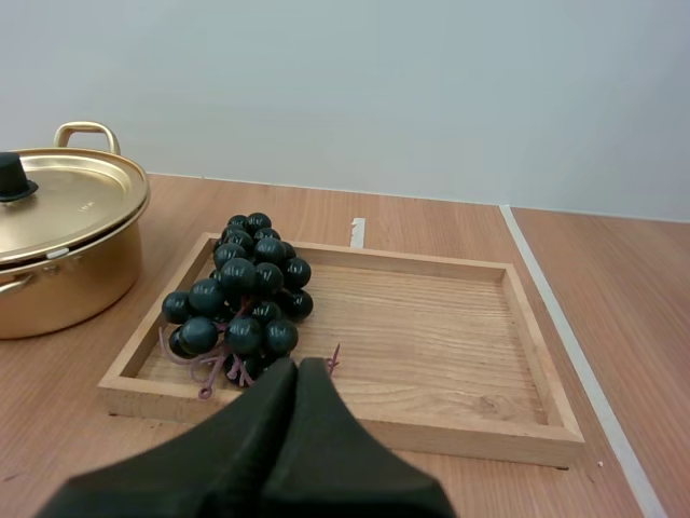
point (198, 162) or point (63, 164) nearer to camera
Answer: The nearer to the camera, of point (198, 162) and point (63, 164), is point (63, 164).
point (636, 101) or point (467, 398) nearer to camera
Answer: The nearer to the camera, of point (636, 101) and point (467, 398), is point (467, 398).
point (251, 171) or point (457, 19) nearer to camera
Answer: The nearer to the camera, of point (251, 171) and point (457, 19), is point (457, 19).
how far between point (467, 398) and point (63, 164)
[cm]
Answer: The estimated distance from point (63, 164) to point (467, 398) is 35.6 cm.
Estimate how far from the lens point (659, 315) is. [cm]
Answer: From the lens, point (659, 315) is about 33.9 cm away.
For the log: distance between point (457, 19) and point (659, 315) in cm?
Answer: The distance of point (457, 19) from point (659, 315) is about 30.9 cm.
